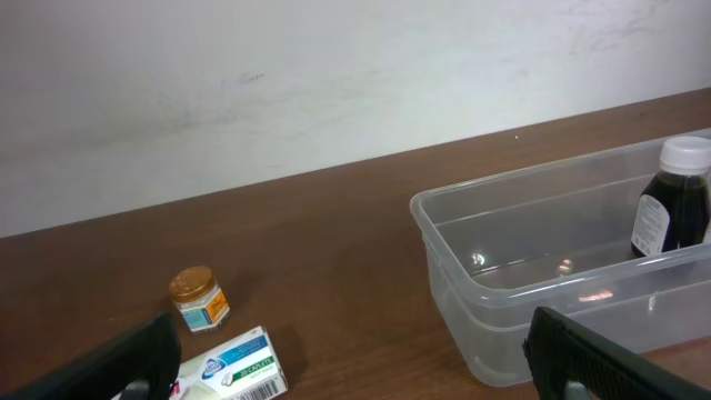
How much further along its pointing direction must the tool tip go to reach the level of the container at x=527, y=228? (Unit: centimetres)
The container at x=527, y=228 is 21.9 cm ahead.
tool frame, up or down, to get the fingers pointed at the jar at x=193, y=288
In the gripper's own frame, the vertical direction toward the jar at x=193, y=288 is down.
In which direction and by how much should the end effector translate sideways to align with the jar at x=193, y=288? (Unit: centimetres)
Looks like 14.3 cm to the left.
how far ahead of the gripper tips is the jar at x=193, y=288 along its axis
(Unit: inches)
7.0 in forward.
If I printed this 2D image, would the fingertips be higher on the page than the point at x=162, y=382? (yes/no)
Yes.
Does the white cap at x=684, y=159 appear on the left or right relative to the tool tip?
The white cap at x=684, y=159? right.
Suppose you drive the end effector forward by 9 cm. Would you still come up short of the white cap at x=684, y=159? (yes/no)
yes
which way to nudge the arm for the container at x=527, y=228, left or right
Right.
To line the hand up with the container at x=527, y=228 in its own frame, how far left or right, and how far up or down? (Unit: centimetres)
It's 15.8 cm to the right and 9.8 cm down.
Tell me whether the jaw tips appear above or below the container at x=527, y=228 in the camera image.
The jaw tips appear below the container at x=527, y=228 in the camera image.
